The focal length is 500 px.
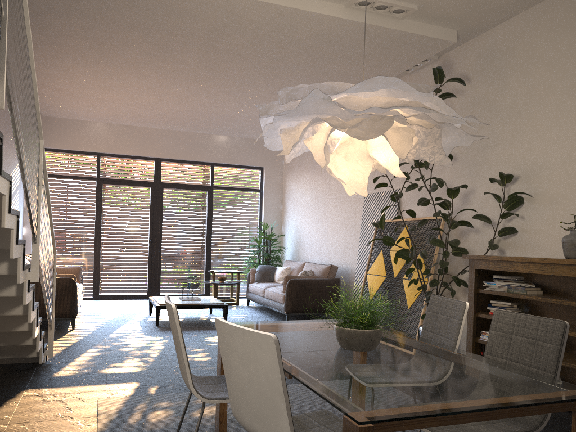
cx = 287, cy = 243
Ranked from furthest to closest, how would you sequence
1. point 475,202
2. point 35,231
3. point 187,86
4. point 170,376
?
point 187,86
point 475,202
point 170,376
point 35,231

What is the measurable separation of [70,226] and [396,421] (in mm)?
9473

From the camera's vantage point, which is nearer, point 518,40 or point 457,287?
point 518,40

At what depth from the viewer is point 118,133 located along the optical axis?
989 cm

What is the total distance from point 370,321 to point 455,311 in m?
0.81

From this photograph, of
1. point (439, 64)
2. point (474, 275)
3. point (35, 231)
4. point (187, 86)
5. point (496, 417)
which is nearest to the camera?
point (496, 417)

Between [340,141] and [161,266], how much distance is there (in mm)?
8561

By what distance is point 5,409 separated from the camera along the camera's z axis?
11.4 feet

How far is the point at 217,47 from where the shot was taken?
5647 millimetres

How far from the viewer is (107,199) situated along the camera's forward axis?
999 cm

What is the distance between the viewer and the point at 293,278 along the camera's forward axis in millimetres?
7777

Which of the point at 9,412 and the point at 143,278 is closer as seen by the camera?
the point at 9,412

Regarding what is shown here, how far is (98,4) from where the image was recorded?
4.71m

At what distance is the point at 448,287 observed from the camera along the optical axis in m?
5.24

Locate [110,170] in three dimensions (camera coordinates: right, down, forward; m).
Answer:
(-3.57, -1.47, 10.01)

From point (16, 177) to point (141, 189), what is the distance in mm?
2428

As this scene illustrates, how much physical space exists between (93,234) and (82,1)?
5.97 metres

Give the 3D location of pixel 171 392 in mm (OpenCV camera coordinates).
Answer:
(-926, 1191, 3969)

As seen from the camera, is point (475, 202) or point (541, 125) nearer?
point (541, 125)

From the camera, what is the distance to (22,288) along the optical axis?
3.44 m

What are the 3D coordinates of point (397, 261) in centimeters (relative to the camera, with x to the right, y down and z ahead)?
(142, 23, 641)

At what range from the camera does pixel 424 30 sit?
16.9 feet

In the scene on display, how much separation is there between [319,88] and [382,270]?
4.90 metres
